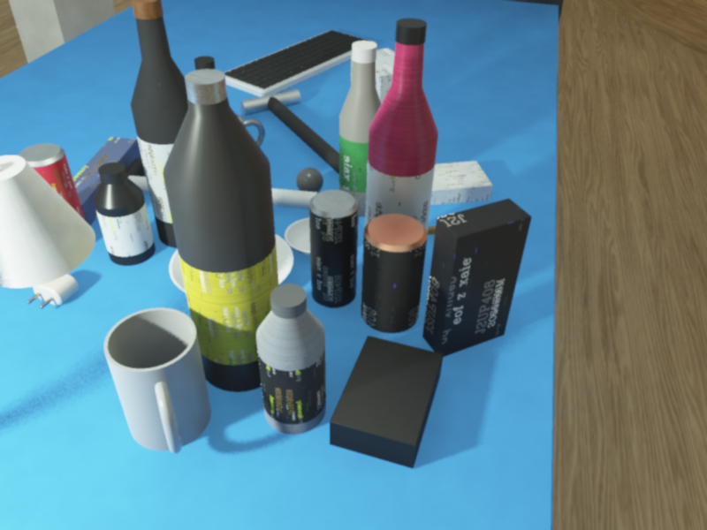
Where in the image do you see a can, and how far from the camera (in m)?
[333,247], 0.676 m

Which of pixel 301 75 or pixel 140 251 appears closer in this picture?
pixel 140 251

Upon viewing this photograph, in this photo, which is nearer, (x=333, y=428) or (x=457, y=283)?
(x=333, y=428)

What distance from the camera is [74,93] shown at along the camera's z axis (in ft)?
3.917

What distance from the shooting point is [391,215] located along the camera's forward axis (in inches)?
26.42

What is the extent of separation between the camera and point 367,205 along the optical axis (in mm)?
737

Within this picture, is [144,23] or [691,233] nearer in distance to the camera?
[144,23]

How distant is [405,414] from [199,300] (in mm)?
213

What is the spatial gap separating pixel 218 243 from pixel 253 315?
0.090 meters

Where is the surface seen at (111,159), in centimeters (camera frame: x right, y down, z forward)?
(-35.4, -15.5, 92.3)

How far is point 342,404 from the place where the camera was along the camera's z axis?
1.909ft

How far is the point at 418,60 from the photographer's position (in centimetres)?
62.6

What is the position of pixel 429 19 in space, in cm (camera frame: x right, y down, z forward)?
(18.9, -61.3, 157.6)

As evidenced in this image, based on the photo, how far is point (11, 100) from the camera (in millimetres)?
1164

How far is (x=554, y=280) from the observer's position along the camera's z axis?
784 mm

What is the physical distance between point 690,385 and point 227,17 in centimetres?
144.6

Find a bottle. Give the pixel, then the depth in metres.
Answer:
(403,135), 0.654 metres

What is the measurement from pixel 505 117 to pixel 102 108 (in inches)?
28.87

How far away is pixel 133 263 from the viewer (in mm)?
790
